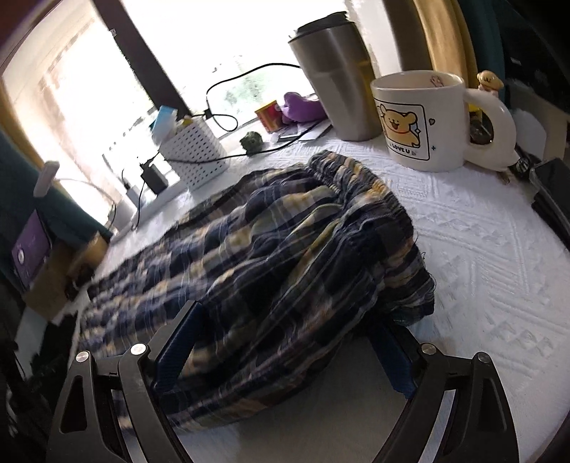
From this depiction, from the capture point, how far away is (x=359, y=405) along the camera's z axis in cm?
8.6

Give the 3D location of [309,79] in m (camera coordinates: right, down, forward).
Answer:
(0.032, -0.201, 0.215)

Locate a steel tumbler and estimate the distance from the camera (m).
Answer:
[338, 75], 0.189 m

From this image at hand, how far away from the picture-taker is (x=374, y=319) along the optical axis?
0.093 meters

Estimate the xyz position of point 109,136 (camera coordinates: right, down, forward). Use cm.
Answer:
(-50.3, -31.1, 43.0)

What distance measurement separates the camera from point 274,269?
10.5cm

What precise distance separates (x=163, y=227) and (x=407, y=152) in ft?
1.295

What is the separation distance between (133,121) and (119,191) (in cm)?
21.5

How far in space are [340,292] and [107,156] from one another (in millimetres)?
721

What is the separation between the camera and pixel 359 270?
0.079 m

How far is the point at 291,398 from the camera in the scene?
105 millimetres

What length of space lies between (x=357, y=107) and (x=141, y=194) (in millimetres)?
531

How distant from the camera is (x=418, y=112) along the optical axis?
0.424 ft

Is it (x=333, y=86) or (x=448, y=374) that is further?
(x=333, y=86)

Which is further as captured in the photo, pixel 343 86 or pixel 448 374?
pixel 343 86

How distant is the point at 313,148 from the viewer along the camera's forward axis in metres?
0.293

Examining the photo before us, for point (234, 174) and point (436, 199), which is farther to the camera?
point (234, 174)

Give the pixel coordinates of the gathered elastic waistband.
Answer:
[360,182]

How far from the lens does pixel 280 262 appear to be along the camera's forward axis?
0.105 meters

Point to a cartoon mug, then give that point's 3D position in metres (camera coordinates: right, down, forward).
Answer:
(420,121), at (0.113, -0.100, 0.134)
